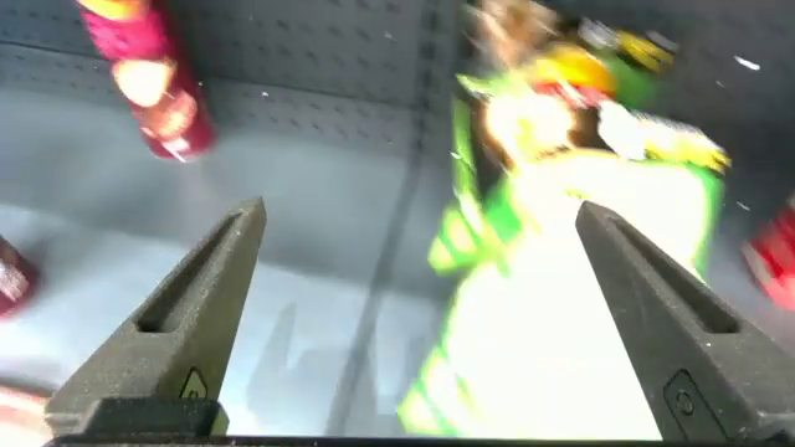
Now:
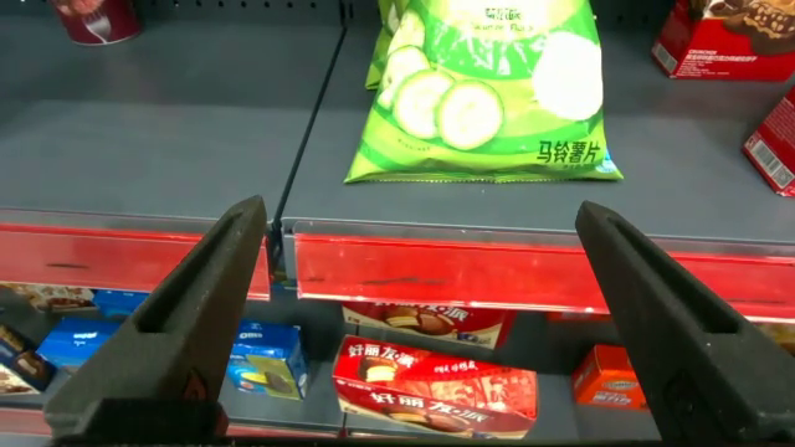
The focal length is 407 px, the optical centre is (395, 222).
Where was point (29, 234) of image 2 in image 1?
hidden
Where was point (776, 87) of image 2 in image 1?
out of view
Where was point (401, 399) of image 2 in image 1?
out of view
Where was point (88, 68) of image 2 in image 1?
[164, 189]
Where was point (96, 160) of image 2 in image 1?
hidden
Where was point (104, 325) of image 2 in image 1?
hidden
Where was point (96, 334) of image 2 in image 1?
hidden
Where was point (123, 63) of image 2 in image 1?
[197, 186]
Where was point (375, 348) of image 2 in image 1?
out of view
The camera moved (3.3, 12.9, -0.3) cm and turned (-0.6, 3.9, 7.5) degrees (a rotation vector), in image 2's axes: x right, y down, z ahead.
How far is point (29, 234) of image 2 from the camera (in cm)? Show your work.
Match in image 1: hidden, so can't triangulate
Depth by eye ≈ 23.7 cm
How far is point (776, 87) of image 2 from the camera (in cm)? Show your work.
Match in image 1: out of view, so can't triangulate
Depth by eye ≈ 32.9 cm
